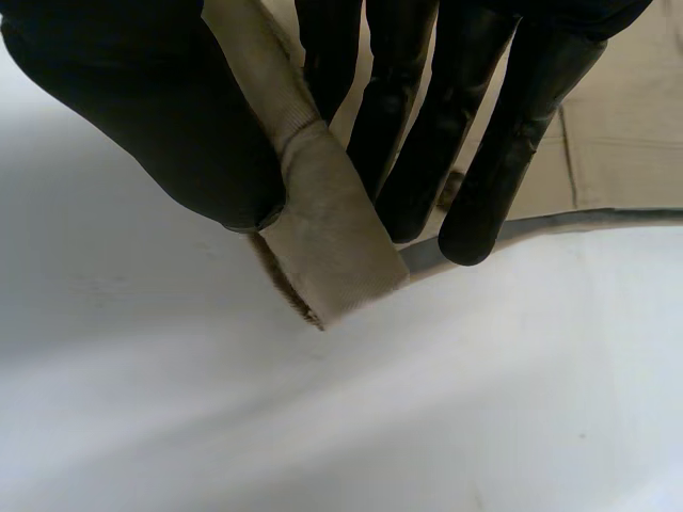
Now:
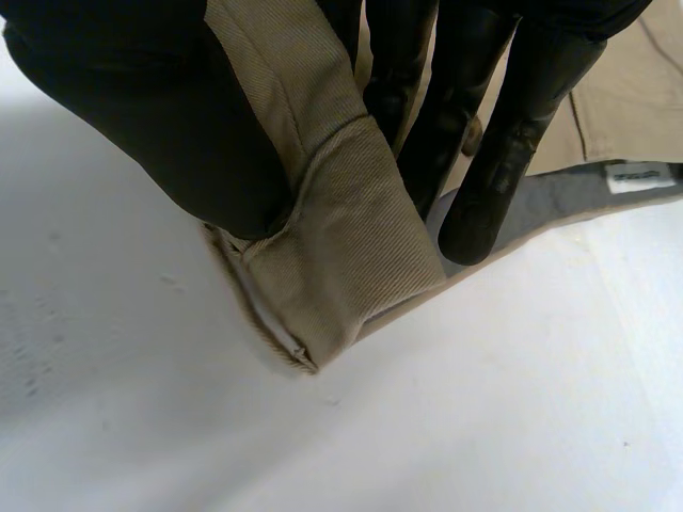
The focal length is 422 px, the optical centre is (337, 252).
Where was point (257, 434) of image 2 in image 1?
[256, 370]
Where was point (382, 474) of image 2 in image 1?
[352, 417]
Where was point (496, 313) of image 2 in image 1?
[476, 303]
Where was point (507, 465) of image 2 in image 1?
[463, 431]
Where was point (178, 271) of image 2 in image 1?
[210, 239]
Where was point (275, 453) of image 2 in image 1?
[268, 386]
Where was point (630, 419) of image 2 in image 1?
[593, 414]
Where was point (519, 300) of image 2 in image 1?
[500, 295]
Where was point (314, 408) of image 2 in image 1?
[303, 357]
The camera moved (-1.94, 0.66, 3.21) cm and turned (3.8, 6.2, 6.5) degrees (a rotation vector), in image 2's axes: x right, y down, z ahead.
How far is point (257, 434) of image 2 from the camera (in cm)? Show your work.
Same point in image 1: (256, 370)
Lens distortion: small
Without the rotation = (256, 370) rotated by (-3.8, -6.2, -6.5) degrees = (222, 416)
Disparity in x = 222 - 257 = -35 px
Pixels from centre = 222 - 337 = -115 px
Depth = (focal length * move right - pixels from centre * move ahead) / disparity = (422 * (-1.94) - (-115) * 3.21) / (-35) = (-818.68 - (-369.15)) / (-35) = -449.53 / (-35) = 12.8 cm
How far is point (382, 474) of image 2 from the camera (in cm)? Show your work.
Same point in image 1: (352, 417)
Lens distortion: small
Without the rotation = (352, 417) rotated by (-3.8, -6.2, -6.5) degrees = (327, 450)
Disparity in x = 327 - 382 = -55 px
Pixels from centre = 327 - 337 = -10 px
Depth = (focal length * move right - pixels from centre * move ahead) / disparity = (422 * (-1.94) - (-10) * 3.21) / (-55) = (-818.68 - (-32.1)) / (-55) = -786.58 / (-55) = 14.3 cm
